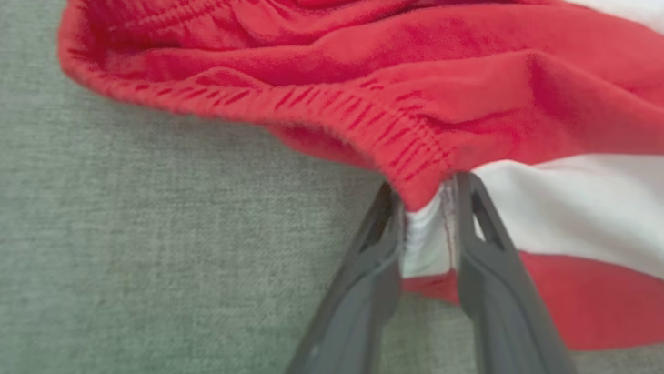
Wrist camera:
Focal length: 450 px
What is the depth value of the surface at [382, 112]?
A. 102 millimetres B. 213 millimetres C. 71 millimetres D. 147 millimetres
A
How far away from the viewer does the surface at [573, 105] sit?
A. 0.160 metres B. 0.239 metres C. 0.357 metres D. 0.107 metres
D
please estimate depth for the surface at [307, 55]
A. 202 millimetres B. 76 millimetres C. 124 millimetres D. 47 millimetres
C
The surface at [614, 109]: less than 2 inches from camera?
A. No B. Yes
A
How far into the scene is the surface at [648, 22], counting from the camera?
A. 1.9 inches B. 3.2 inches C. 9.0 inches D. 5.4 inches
D
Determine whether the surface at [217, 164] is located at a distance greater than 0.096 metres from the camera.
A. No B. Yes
B
